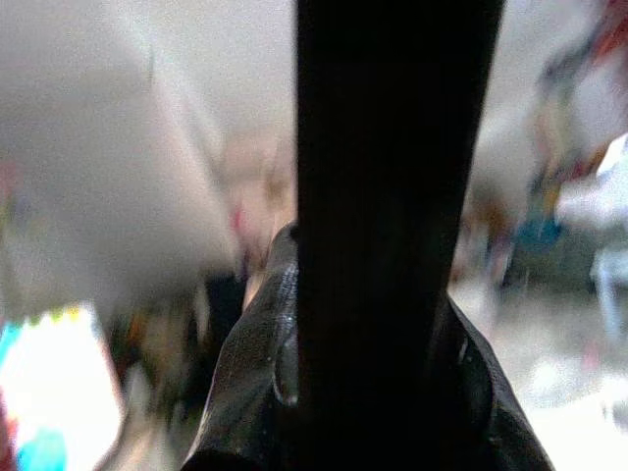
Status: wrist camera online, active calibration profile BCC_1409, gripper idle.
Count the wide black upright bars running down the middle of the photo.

Just one.

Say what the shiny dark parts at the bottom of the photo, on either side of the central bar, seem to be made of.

They seem to be made of glossy plastic or rubber.

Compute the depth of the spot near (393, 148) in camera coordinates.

0.053 m

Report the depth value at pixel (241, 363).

0.059 m

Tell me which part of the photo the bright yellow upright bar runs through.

The upright bar is black, not yellow; it runs through the middle.

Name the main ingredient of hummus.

Chickpeas.

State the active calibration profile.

The active calibration profile is BCC_1409.

